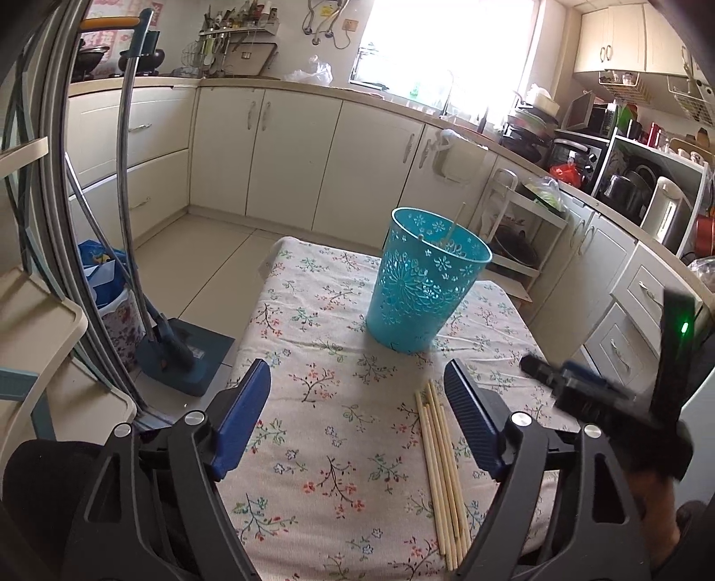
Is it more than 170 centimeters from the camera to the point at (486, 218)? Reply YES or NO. NO.
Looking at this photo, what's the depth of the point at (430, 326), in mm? I'd estimate 332 millimeters.
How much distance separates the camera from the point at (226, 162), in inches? 46.4 inches, roughly.
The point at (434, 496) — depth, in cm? 20.1 centimeters from the camera.
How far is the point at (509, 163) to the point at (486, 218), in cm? About 31.0 centimeters, straight-line.
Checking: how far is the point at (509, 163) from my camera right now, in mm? Estimated at 1059 millimeters.
